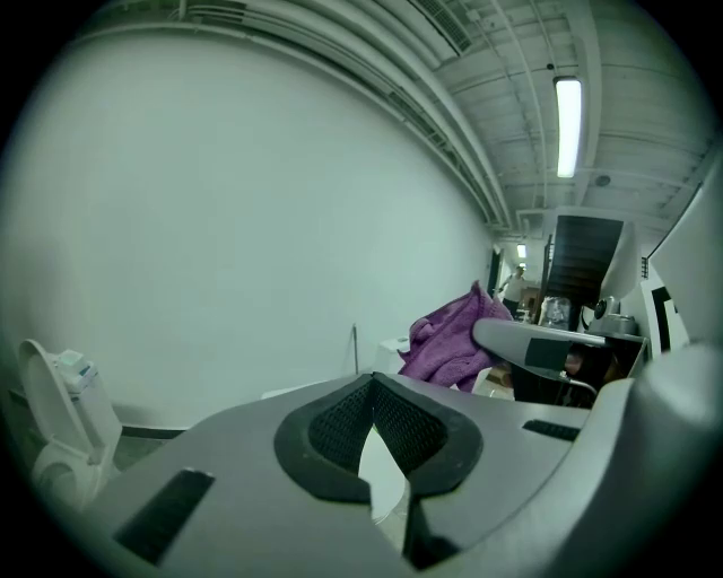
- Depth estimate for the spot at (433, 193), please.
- Measured from the camera, the spot at (433, 193) is 1658 mm away.
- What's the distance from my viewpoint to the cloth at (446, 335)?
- Measured from the camera, the cloth at (446, 335) is 157 mm away.
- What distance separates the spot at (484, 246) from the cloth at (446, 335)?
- A straight line from the spot at (484, 246) to the cloth at (446, 335) would be 3703 mm long.
